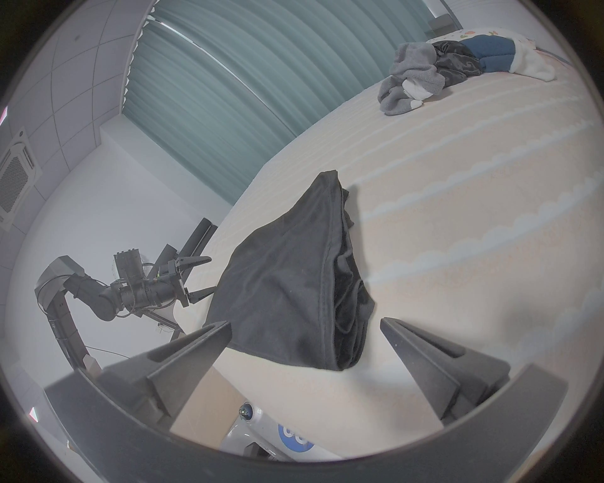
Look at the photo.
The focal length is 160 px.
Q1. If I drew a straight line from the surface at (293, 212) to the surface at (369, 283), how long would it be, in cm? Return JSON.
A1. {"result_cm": 16.9}

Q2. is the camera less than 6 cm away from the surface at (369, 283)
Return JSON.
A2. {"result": false}

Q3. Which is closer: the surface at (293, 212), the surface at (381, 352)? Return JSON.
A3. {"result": "surface at (381, 352)"}

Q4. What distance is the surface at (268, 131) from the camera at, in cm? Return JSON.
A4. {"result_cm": 148.9}

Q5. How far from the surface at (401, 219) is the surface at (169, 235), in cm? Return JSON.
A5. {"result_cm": 277.1}

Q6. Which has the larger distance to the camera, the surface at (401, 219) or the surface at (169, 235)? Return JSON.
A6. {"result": "surface at (169, 235)"}

